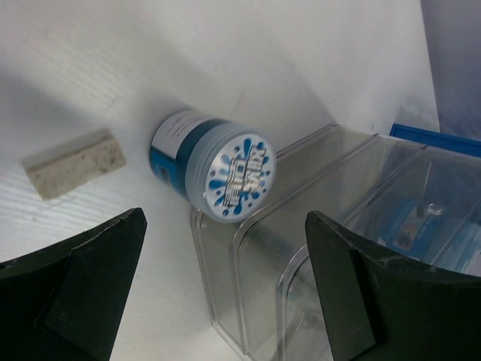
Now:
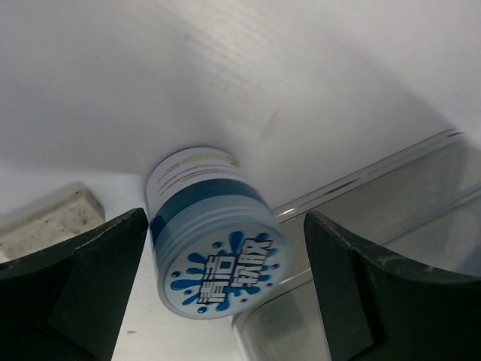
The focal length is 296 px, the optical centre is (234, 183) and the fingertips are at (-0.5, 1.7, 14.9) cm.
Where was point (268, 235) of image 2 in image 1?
[263, 144]
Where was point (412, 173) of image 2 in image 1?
[318, 149]
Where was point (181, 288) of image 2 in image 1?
[214, 188]
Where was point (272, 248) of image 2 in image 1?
[265, 156]
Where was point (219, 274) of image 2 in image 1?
[236, 178]
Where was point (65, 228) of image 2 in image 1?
[95, 165]
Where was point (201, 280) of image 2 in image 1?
[226, 181]
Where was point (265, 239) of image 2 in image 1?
[262, 147]
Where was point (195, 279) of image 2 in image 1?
[223, 180]
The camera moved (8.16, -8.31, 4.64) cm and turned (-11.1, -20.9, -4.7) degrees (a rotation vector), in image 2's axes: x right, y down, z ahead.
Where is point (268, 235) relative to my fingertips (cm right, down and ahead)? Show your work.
Match in image 1: (263, 144)
Lens distortion: small
Corrected for the turn = (263, 144) rotated by (11.1, 20.9, 4.7) degrees = (393, 82)
Shift in y = 82 - 235 = -153 px
Pixels from centre = 82 - 183 = -101 px
Depth = (focal length · move down - pixels from centre · move ahead) / shift = (296 · (-8.31) - (-101) · 4.64) / (-153) = (-2459.76 - (-468.64)) / (-153) = -1991.12 / (-153) = 13.0 cm
Right of the camera = (x - centre x) · depth / focal length = (268 - 234) · 13.0 / 296 = 1.5 cm
Down from the camera = (y - centre y) · depth / focal length = (235 - 183) · 13.0 / 296 = 2.3 cm
Offset = (right, down, depth) - fingertips = (1.5, 2.3, 13.0) - (-0.5, 1.7, 14.9) = (2.0, 0.6, -1.9) cm
Would the fingertips close on that exact spot? maybe
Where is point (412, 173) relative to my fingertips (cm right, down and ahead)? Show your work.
Match in image 1: (318, 149)
Lens distortion: small
Corrected for the turn = (318, 149) rotated by (11.1, 20.9, 4.7) degrees = (469, 89)
Shift in y = 89 - 173 = -84 px
Pixels from centre = 89 - 183 = -94 px
Depth = (focal length · move down - pixels from centre · move ahead) / shift = (296 · (-8.31) - (-94) · 4.64) / (-84) = (-2459.76 - (-436.16)) / (-84) = -2023.6 / (-84) = 24.1 cm
Right of the camera ≈ 14.7 cm
Down from the camera ≈ -0.8 cm
Offset = (right, down, depth) - fingertips = (14.7, -0.8, 24.1) - (-0.5, 1.7, 14.9) = (15.2, -2.5, 9.2) cm
Would the fingertips close on that exact spot? no
